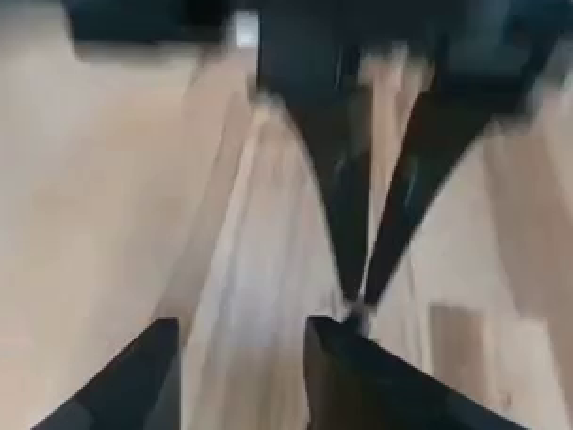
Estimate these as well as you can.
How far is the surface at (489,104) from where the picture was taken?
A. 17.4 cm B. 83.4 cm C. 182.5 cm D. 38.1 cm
A. 17.4 cm
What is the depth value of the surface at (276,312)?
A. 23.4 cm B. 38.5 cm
A. 23.4 cm
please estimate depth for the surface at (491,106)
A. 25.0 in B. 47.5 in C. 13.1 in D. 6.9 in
D. 6.9 in
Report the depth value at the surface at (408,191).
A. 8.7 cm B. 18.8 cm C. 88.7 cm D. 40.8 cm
B. 18.8 cm
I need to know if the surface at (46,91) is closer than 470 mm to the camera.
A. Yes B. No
A. Yes
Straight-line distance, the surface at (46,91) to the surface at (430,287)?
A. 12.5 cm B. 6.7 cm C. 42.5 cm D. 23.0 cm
D. 23.0 cm
